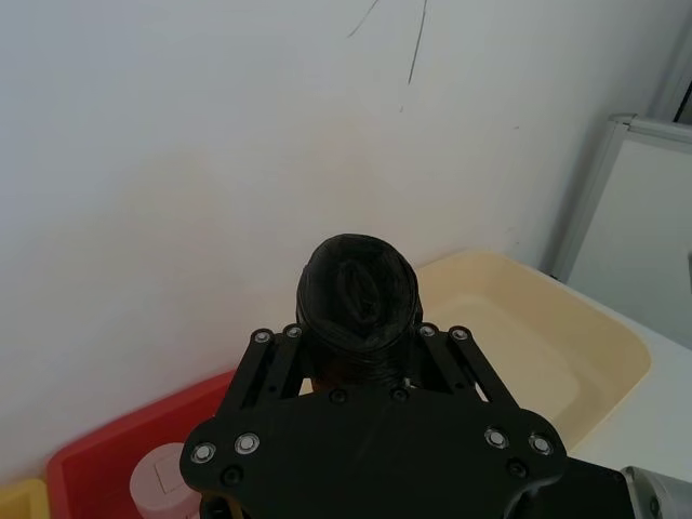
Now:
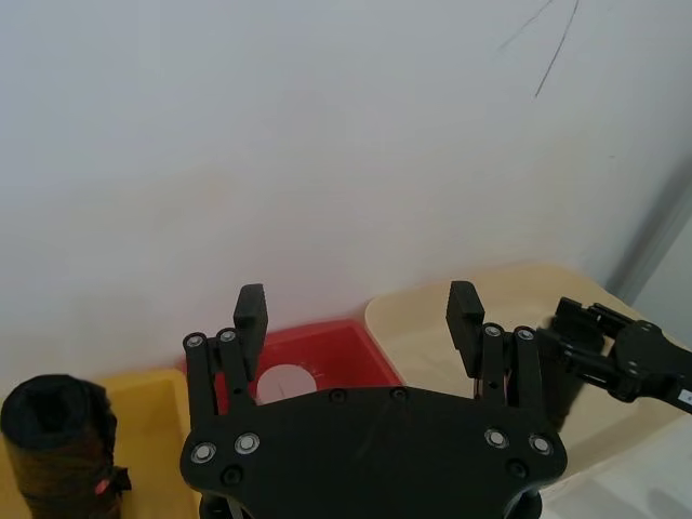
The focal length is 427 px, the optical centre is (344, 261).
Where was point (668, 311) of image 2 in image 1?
[602, 268]
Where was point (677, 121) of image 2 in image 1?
[572, 79]
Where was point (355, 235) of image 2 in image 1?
[225, 271]
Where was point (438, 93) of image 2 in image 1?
[283, 96]
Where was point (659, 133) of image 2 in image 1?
[556, 95]
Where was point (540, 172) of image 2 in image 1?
[435, 158]
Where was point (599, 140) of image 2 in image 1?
[494, 112]
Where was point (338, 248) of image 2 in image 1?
[208, 290]
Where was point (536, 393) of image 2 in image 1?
on the gripper
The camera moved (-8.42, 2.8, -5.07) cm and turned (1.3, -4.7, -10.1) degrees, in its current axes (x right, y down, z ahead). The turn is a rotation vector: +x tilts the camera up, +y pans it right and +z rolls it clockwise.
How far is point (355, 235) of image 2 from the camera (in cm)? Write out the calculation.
Same point in image 1: (225, 271)
Lens distortion: small
Without the rotation = (225, 271) rotated by (-1.3, 4.7, 10.1) degrees = (261, 263)
Disparity in x = 261 - 355 = -94 px
Pixels from centre = 261 - 344 = -83 px
Depth = (focal length × move right - pixels from centre × move ahead) / disparity = (427 × (-8.42) - (-83) × (-5.07)) / (-94) = (-3595.34 - 420.81) / (-94) = -4016.15 / (-94) = 42.7 cm
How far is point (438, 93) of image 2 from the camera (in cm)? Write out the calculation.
Same point in image 1: (283, 96)
Lens distortion: small
Without the rotation = (283, 96) rotated by (-1.3, 4.7, 10.1) degrees = (347, 103)
Disparity in x = 347 - 438 = -91 px
Pixels from centre = 347 - 344 = 3 px
Depth = (focal length × move right - pixels from centre × move ahead) / disparity = (427 × (-8.42) - 3 × (-5.07)) / (-91) = (-3595.34 - (-15.21)) / (-91) = -3580.13 / (-91) = 39.3 cm
